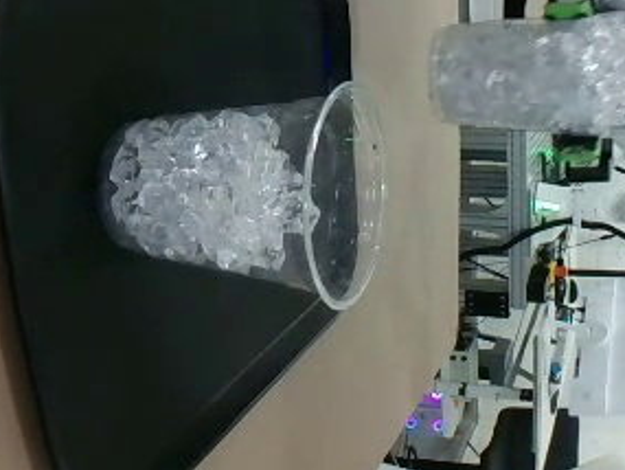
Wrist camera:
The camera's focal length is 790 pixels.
Q1. Does pixel (299,95) appear closer to the camera than pixel (424,53) in this picture? (yes/no)
A1. yes

Q2. what depth is pixel (608,326) at
I need it in centimeters. A rough figure will do. Number only.
A2. 235

Q3. what is distance of pixel (428,299) to the camera
I need it in centimeters. A rough figure will do. Number only.
A3. 85

Q4. Who's closer to the camera, pixel (84,315) or pixel (564,350)?
A4. pixel (84,315)

Q5. In this picture, how far from the camera is pixel (391,403)? I need it in centimeters. A rough figure will do. Number only.
A5. 76

Q6. What's the length of the vector from pixel (391,403) to pixel (424,53)? I need it in centimeters. A rough figure will do. Number only.
A6. 34

